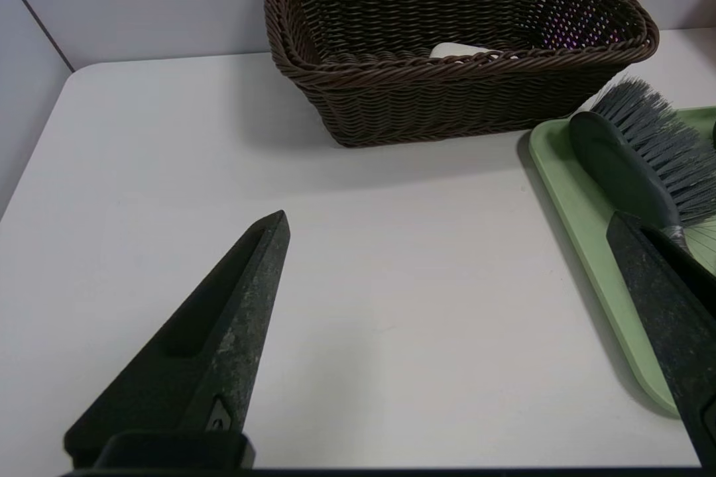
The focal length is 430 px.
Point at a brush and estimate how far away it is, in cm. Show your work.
Location: (654, 164)
Opposite edges: (594, 105), (707, 220)
Apparent size = √((707 − 594)² + (220 − 105)²) = 161 px
Real size ≈ 13.4 cm
Depth = focal length × real size / apparent size = 430 × 13.4 / 161 = 35.8 cm
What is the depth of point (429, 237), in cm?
32.7
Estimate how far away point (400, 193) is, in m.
0.352
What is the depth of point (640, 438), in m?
0.248
